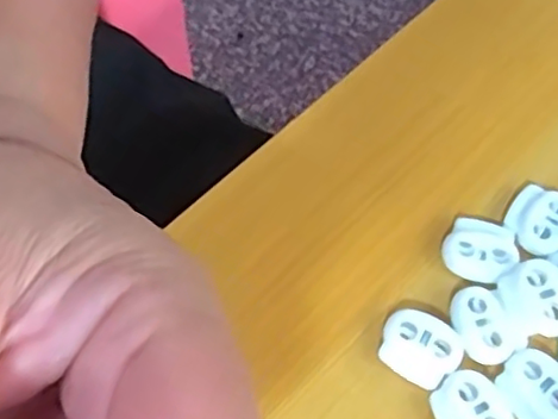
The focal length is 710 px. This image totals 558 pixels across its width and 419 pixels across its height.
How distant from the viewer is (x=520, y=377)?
19.3 centimetres

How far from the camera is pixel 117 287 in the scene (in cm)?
11.3

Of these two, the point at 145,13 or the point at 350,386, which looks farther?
the point at 145,13

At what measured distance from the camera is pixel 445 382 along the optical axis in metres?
0.192

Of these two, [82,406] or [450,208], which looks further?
[450,208]

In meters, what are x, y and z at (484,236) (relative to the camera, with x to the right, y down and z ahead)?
(0.061, 0.008, 0.210)

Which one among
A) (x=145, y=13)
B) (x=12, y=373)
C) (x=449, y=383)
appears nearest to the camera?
(x=12, y=373)

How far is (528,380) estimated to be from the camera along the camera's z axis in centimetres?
19.2

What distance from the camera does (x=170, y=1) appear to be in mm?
365

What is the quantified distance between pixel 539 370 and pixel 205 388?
0.124 metres

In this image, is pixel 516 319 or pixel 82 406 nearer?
pixel 82 406

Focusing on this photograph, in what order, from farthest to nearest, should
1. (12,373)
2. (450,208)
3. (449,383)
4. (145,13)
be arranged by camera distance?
(145,13), (450,208), (449,383), (12,373)

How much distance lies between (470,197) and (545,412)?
6.7 cm

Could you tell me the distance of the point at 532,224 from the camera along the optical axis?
0.697ft

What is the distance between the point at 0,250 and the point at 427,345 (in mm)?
121

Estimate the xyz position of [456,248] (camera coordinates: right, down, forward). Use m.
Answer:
(0.052, 0.011, 0.210)

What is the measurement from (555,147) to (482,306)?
6.3 cm

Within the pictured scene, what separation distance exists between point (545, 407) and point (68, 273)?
0.135m

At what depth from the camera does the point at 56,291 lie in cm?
11.4

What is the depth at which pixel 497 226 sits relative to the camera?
0.212m

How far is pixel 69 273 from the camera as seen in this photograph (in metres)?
0.115

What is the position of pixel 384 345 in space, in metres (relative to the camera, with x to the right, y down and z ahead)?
(0.029, 0.038, 0.196)

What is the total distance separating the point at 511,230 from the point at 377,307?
47mm
